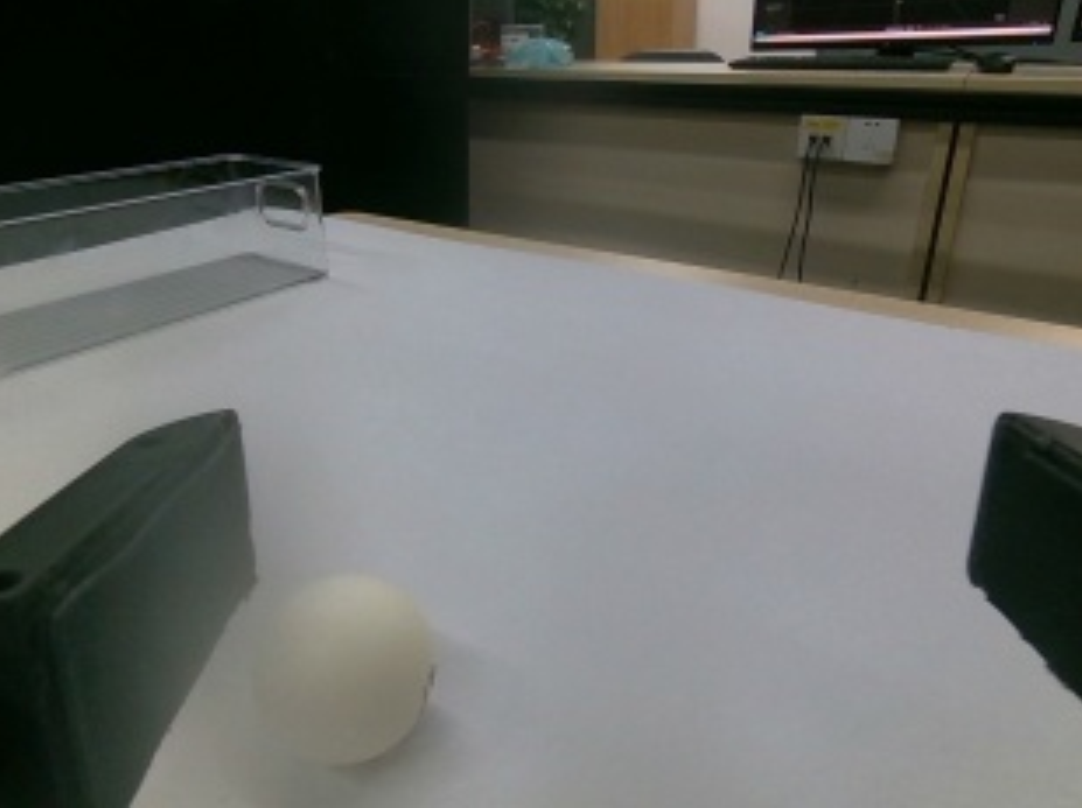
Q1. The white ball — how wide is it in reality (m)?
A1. About 0.037 m

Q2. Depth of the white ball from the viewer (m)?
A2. About 0.163 m

